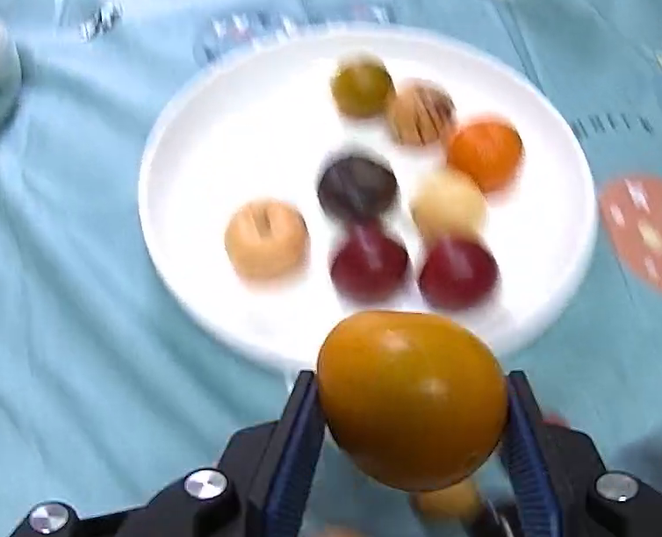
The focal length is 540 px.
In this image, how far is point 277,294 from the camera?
27.0 centimetres

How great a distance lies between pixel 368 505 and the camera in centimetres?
22.0

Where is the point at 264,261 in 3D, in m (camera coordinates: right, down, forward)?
(-0.032, -0.003, 0.257)

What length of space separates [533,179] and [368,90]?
0.114 meters

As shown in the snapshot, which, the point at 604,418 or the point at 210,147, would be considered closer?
the point at 604,418

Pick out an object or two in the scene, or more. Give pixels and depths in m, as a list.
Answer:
- white plate [199,252]: 0.277 m
- large yellow-orange fruit [412,398]: 0.098 m

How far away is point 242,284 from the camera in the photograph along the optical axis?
27.2 centimetres

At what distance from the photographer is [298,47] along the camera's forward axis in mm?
344

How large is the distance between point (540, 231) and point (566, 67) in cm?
18.3

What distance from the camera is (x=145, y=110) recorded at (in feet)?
1.149

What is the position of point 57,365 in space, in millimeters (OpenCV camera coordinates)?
(-144, 51, 254)

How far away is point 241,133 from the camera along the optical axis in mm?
326

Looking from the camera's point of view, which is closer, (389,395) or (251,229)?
(389,395)

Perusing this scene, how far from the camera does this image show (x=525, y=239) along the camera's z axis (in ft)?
0.935

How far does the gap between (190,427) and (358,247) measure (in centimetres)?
11.5

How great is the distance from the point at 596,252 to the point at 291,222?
17.5cm

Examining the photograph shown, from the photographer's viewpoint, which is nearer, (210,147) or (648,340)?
(648,340)

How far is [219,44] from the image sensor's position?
39.4cm
